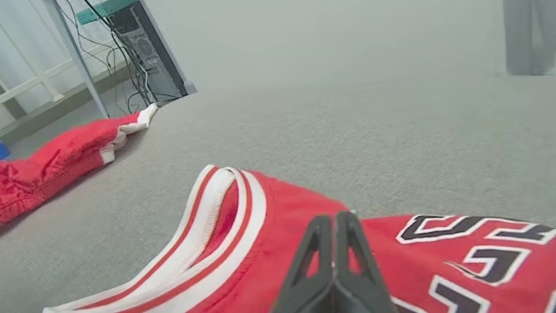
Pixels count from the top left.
Q: ok so the red cloth near x=52, y=170 and the jersey near x=265, y=271, which one is further away from the camera in this shot
Answer in JSON.
A: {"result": "red cloth"}
Q: How far is the surface at x=29, y=6 from me, looking through this camera? In cm, please. Roughly is fine. Answer in JSON.
A: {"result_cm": 265}
Q: is the surface at x=100, y=287 closer than 50 cm to the camera
Answer in JSON.
A: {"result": true}
Q: What's the depth to the surface at x=211, y=9? In cm, please. Roughly is fine. Answer in JSON.
A: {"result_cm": 104}
Q: Tell me: the surface at x=519, y=57 or the surface at x=258, y=66, which is nearer the camera? Answer in JSON.
A: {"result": "surface at x=519, y=57"}
Q: Could you check which is nearer to the camera, the surface at x=29, y=131 or the surface at x=524, y=139? Answer in JSON.
A: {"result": "surface at x=524, y=139"}
Q: Distance from the surface at x=519, y=57 to the jersey near x=265, y=271? In cm, please. Roughly is fine. Answer in JSON.
A: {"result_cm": 61}
Q: Not the pixel distance, the real one: how far is the surface at x=29, y=131 from the red cloth near x=52, y=170? In cm, please. Roughly is fine. Answer in JSON.
A: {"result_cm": 260}
